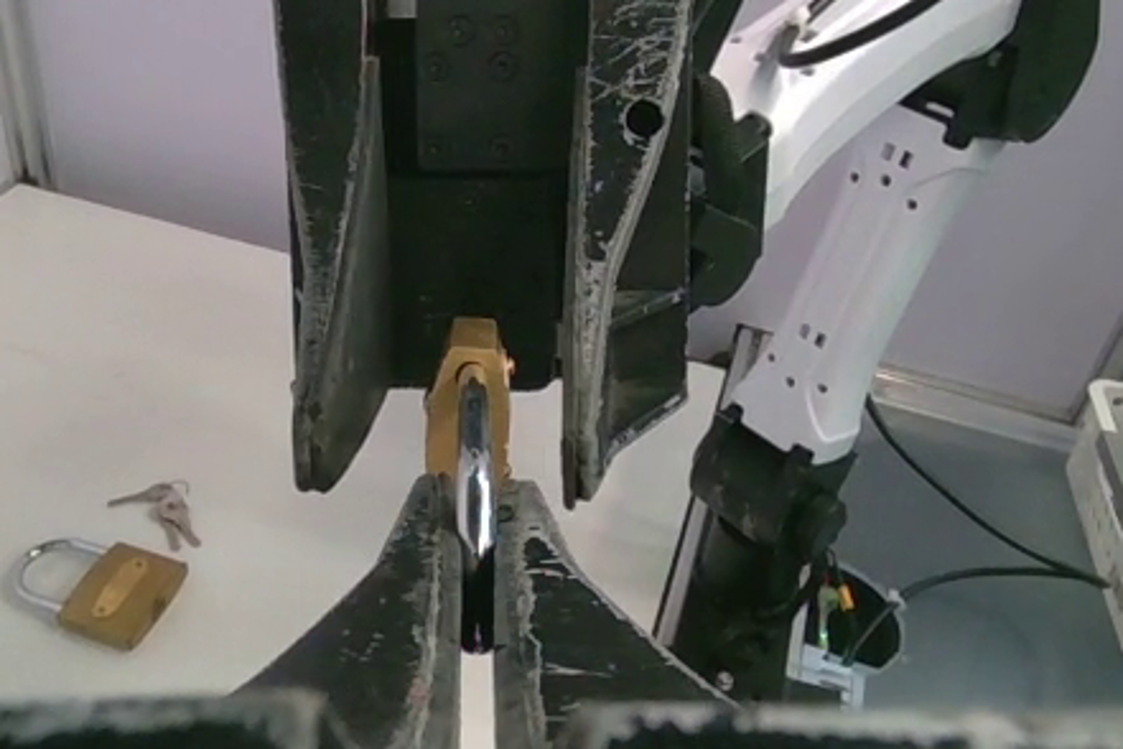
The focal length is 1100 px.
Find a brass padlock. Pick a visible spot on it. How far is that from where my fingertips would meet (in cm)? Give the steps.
Where the fingertips would meet: pixel (483, 499), depth ≈ 14.9 cm
Brass padlock: pixel (126, 592), depth ≈ 66.3 cm
Forward = object depth − fingertip depth = 66.3 − 14.9 = 51.4 cm
Right of the fingertips ≈ -22.2 cm
Down from the fingertips ≈ 11.8 cm
Straight-line distance = √(forward² + right² + down²) = √(51.4² + (-22.2)² + 11.8²) = 57.2 cm
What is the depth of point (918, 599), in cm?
73.4
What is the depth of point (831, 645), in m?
0.693
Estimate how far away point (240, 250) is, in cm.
101.1
